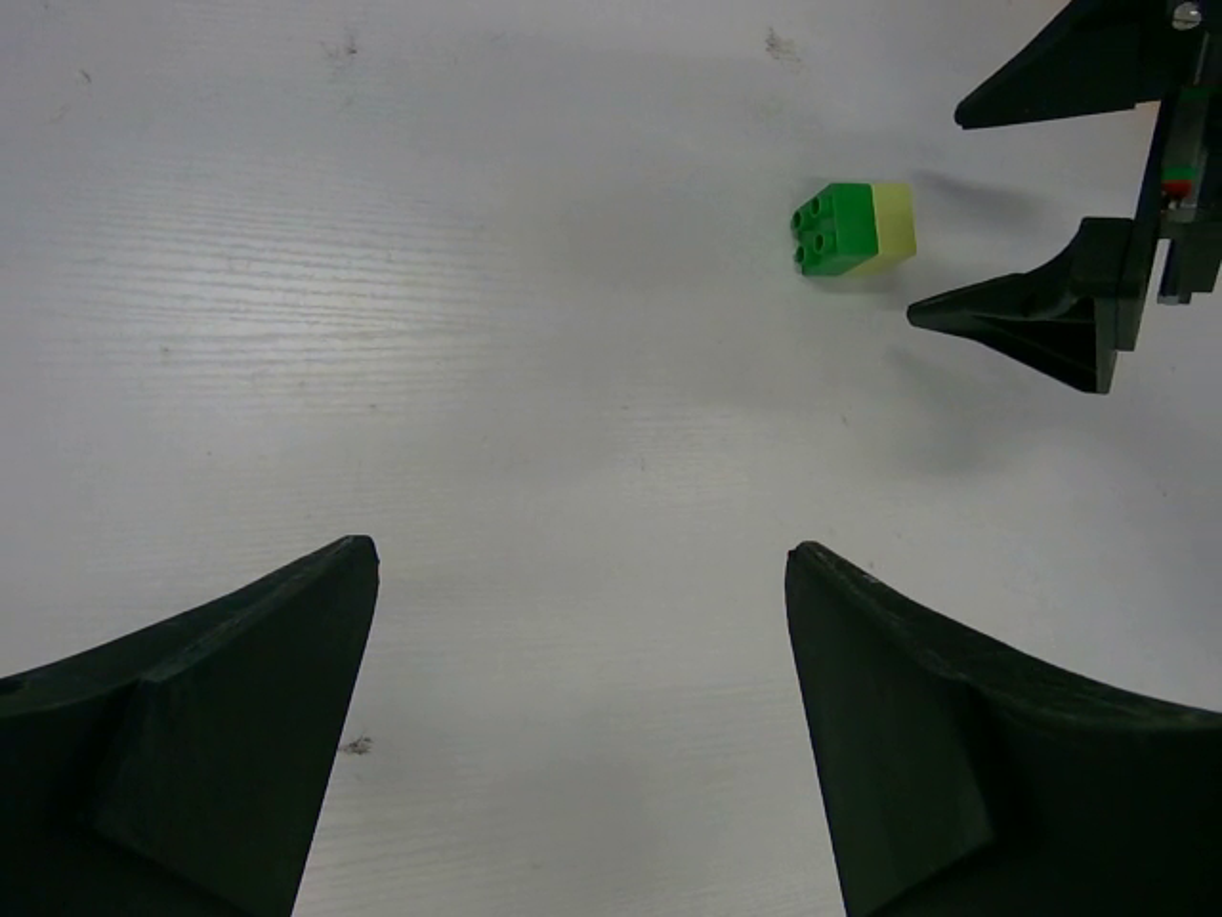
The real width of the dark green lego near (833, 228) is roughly 4 cm.
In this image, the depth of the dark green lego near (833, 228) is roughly 31 cm.
